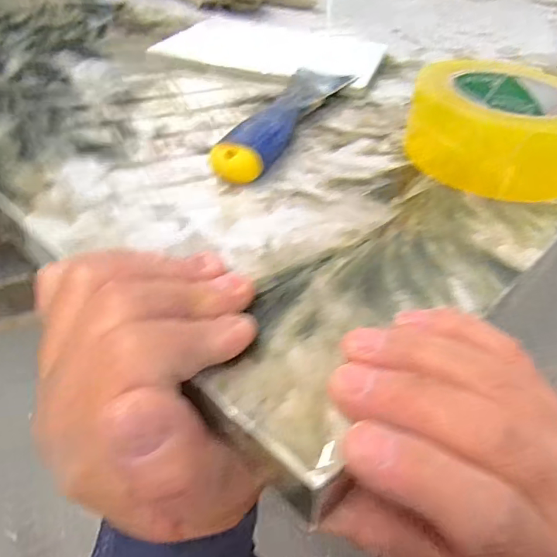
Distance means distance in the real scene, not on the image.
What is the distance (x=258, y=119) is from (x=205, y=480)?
0.213 m

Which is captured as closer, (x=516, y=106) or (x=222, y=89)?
(x=516, y=106)

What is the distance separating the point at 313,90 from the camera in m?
0.348

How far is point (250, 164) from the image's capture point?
263 mm

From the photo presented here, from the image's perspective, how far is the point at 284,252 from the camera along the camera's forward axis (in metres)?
0.224

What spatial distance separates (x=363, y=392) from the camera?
148 millimetres

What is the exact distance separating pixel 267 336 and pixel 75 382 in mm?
67

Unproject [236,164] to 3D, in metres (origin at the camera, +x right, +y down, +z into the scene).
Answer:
(-0.021, -0.061, 0.260)

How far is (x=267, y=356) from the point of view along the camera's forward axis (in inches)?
6.96

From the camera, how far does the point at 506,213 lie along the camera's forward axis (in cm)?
25.3

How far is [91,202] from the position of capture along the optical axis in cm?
25.2

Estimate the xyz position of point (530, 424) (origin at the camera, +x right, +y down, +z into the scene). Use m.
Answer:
(0.084, 0.048, 0.143)

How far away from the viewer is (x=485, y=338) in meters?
0.167

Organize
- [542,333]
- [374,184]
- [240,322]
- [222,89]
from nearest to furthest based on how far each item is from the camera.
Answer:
[240,322]
[374,184]
[222,89]
[542,333]

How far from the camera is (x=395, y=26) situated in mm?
572

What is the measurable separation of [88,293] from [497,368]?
14.4 centimetres

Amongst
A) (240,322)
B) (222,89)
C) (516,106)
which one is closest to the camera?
(240,322)

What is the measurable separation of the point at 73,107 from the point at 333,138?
17.7cm

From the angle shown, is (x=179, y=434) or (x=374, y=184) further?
(x=374, y=184)

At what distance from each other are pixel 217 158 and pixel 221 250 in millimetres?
64

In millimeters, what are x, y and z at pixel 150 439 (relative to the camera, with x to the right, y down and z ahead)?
(-35, 45, 133)

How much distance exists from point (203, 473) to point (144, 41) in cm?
42.9

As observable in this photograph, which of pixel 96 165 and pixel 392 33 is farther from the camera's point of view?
pixel 392 33
